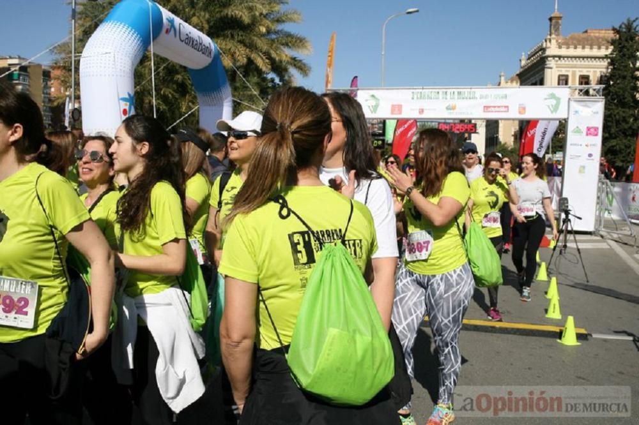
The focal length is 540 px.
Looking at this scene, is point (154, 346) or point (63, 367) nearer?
point (63, 367)

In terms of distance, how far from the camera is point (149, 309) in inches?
106

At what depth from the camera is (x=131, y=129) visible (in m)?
2.86

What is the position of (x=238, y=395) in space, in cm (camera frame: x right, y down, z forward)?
(-29, 65, 193)

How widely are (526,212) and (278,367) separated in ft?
20.4

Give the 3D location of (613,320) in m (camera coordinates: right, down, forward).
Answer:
(3.42, 1.26, 6.30)

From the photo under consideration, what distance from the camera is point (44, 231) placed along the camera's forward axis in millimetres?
2131

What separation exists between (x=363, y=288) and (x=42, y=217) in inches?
51.9

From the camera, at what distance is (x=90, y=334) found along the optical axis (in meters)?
2.25

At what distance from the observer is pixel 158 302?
2705mm

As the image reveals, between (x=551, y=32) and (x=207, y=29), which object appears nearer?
(x=207, y=29)

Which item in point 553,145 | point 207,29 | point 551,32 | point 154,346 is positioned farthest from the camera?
point 551,32

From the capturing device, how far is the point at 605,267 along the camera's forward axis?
970 centimetres

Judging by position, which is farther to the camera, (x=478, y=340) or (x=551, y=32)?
(x=551, y=32)

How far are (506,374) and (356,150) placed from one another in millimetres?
2897

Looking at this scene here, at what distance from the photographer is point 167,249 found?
265 centimetres

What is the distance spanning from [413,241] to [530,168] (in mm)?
4463

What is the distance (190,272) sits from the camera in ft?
9.42

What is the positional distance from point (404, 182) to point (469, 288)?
2.92 ft

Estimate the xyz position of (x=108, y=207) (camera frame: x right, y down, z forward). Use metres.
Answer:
(-1.12, -0.03, 2.86)

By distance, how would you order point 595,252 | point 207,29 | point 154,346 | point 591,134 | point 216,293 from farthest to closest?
1. point 207,29
2. point 591,134
3. point 595,252
4. point 216,293
5. point 154,346

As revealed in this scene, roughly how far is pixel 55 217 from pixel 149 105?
19.5 m

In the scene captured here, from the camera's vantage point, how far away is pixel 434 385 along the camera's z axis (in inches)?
171
